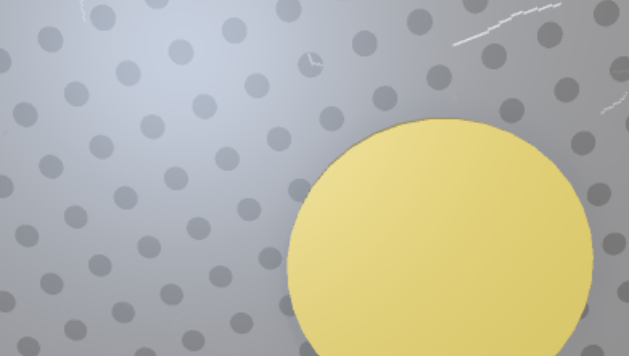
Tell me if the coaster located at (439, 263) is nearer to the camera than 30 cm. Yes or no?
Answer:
yes
